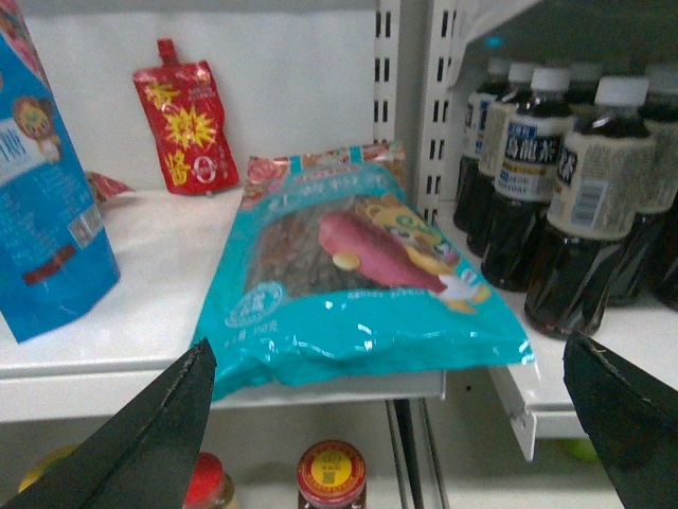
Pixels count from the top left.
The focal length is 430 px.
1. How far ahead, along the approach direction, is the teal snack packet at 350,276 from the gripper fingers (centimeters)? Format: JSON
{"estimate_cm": 17.1}
